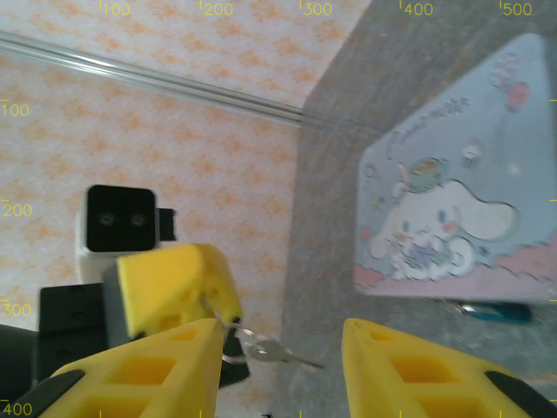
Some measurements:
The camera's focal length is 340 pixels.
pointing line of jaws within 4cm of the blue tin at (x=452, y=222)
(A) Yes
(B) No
(B)
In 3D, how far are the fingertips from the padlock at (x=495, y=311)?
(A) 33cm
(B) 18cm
(B)
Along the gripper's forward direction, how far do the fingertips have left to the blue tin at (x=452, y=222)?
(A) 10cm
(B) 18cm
(A)
